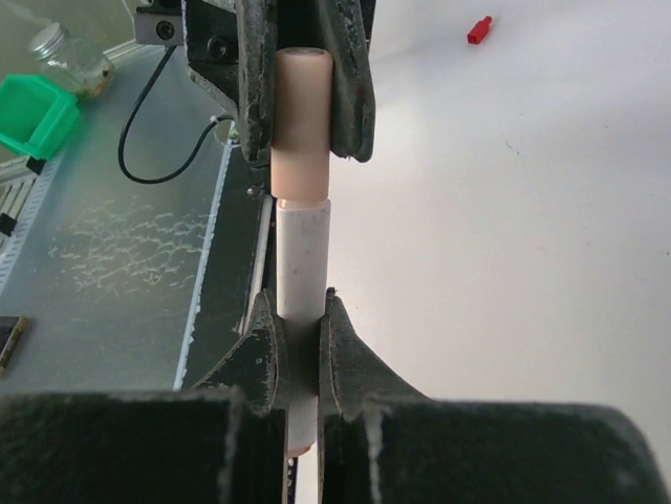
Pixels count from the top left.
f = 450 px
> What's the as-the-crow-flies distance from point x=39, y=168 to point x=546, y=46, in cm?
75.4
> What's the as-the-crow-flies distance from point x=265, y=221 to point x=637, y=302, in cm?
33.2
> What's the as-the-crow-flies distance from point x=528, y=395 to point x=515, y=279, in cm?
8.8
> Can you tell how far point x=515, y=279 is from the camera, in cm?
35.8
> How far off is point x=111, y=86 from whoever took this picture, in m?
0.783
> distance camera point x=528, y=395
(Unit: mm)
314
